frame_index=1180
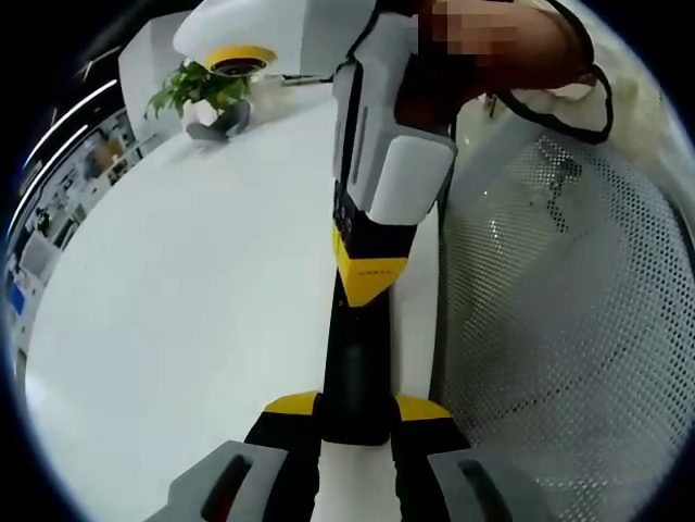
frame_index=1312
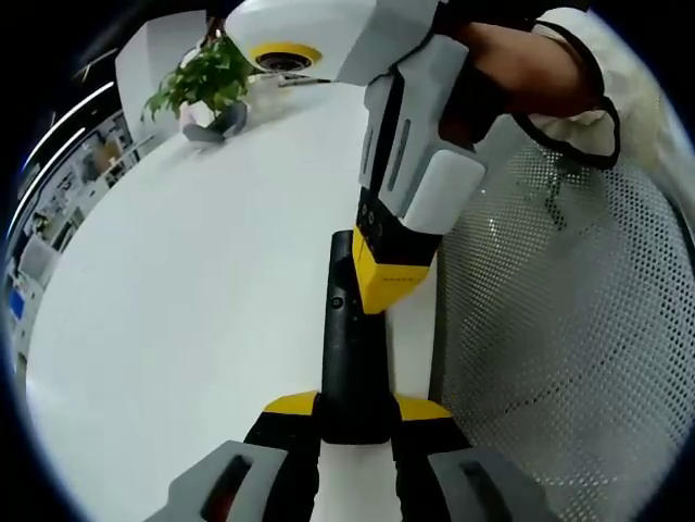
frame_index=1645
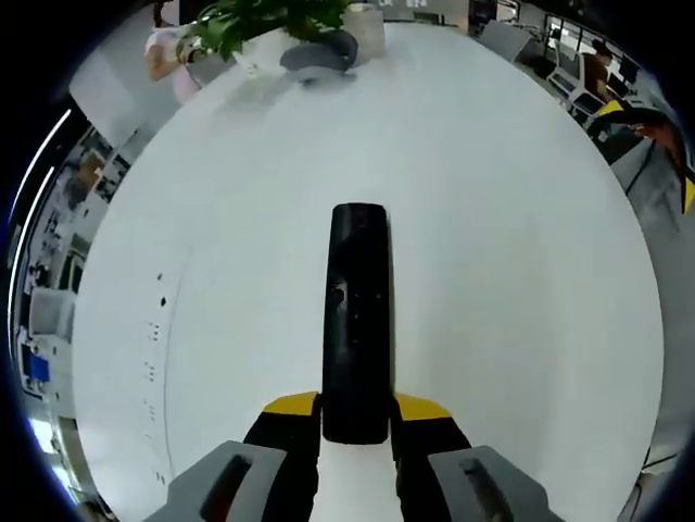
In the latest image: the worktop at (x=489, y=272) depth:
0.139 metres.
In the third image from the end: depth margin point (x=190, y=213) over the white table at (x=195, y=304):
0.076 metres.
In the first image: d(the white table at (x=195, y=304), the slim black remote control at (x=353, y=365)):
0.143 metres.
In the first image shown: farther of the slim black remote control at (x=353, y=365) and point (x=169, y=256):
Point (x=169, y=256).
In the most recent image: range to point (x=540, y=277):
0.132 metres.
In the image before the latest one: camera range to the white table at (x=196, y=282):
0.172 metres.
